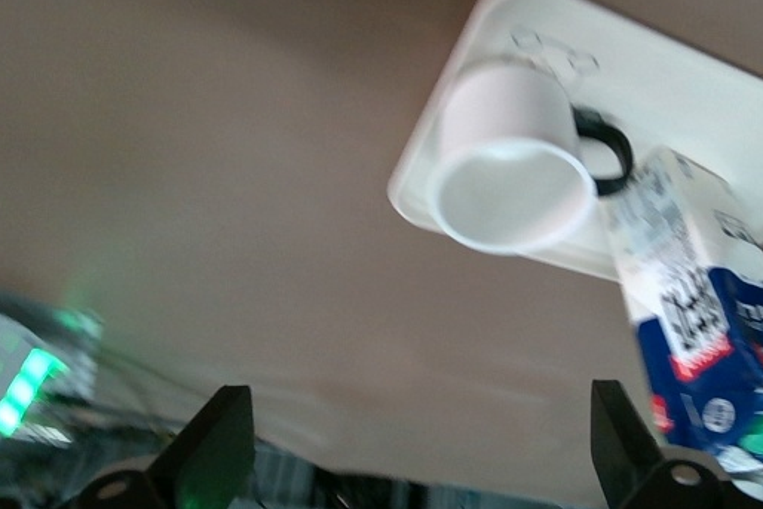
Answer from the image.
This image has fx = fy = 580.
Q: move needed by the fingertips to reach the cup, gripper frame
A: 4.4 centimetres right; 3.6 centimetres up; 23.8 centimetres forward.
